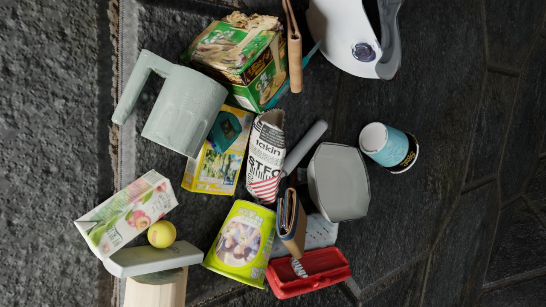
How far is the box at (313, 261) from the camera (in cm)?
77.4
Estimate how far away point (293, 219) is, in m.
0.67
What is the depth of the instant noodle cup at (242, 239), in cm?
65.3
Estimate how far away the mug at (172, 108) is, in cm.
51.7
